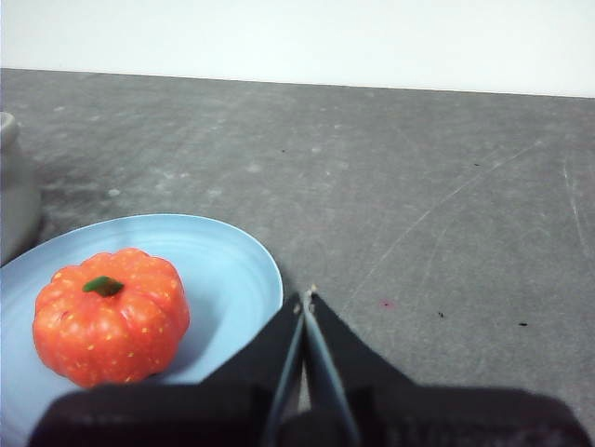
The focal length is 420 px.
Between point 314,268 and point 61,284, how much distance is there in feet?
0.56

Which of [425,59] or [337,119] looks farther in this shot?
[425,59]

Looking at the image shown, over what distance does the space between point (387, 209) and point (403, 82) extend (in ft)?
1.32

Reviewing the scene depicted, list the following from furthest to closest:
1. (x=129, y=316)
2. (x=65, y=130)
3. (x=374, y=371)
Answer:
(x=65, y=130) > (x=129, y=316) > (x=374, y=371)

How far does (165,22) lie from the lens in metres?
0.73

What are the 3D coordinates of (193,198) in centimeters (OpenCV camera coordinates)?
(-11.0, -2.3, 41.5)

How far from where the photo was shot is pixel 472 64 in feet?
2.23

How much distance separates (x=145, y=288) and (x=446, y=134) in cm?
44.5

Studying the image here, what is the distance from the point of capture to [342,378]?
81 mm

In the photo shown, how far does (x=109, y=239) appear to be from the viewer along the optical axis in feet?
1.09

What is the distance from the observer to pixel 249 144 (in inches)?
20.62

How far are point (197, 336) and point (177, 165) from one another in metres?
0.26

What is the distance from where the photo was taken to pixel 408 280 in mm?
316

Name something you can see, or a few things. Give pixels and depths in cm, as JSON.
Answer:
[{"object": "pumpkin", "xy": [110, 318], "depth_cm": 21.2}]

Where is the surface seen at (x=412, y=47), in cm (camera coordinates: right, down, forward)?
(17.4, -28.4, 68.3)

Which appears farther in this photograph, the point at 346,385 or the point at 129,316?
the point at 129,316

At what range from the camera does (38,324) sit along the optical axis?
21.3 centimetres

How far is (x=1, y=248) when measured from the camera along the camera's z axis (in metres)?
0.28
